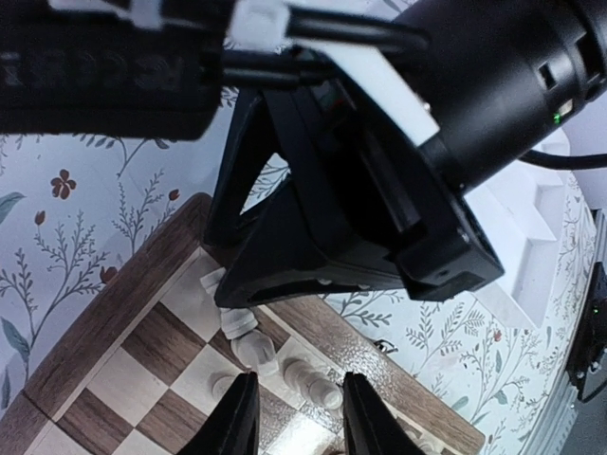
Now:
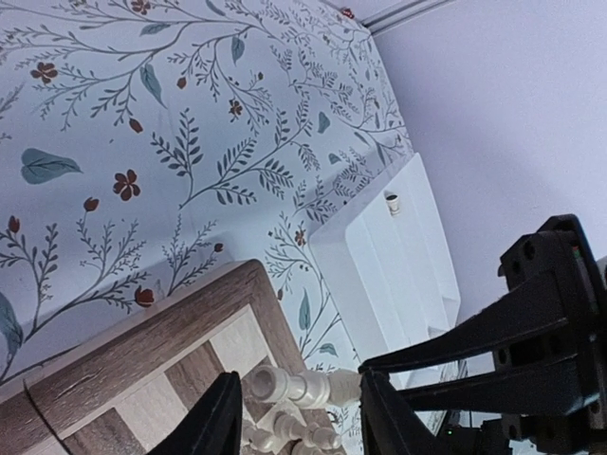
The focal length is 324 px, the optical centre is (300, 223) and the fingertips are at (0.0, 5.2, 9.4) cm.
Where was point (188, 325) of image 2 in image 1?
[131, 293]
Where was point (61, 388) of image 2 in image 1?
[41, 380]
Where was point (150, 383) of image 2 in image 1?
[111, 359]
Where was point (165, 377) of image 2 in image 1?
[124, 350]
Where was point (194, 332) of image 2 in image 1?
[140, 297]
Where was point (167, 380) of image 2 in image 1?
[126, 353]
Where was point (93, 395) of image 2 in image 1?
[66, 379]
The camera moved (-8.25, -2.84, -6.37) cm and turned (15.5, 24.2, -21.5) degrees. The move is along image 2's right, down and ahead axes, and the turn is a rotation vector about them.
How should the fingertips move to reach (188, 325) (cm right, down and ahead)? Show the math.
In image 1: (131, 293)
Lens distortion: significant, but it mostly cancels in the depth
Corrected for the turn = (131, 293) rotated by (-15.5, -24.2, 21.5) degrees = (-191, 305)
Disparity in x = -191 - 188 = -379 px
Pixels from centre = -191 - 300 = -491 px
Depth = (focal length * move right - pixels from centre * move ahead) / disparity = (324 * (-8.25) - (-491) * (-6.37)) / (-379) = (-2673 - 3127.67) / (-379) = -5800.67 / (-379) = 15.3 cm
Right of the camera ~ -5.7 cm
Down from the camera ~ 5.2 cm
Offset = (right, down, depth) - fingertips = (-5.7, 5.2, 15.3) - (0.0, 5.2, 9.4) = (-5.7, 0.0, 5.9) cm
Between the fingers? no
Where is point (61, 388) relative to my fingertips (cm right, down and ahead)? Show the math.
In image 1: (41, 380)
Lens distortion: too large to triangulate
Estimated depth ~ 9.1 cm
Right of the camera ~ -9.3 cm
Down from the camera ~ 6.4 cm
Offset = (right, down, depth) - fingertips = (-9.3, 6.4, 9.1) - (0.0, 5.2, 9.4) = (-9.3, 1.2, -0.3) cm
Between the fingers? no
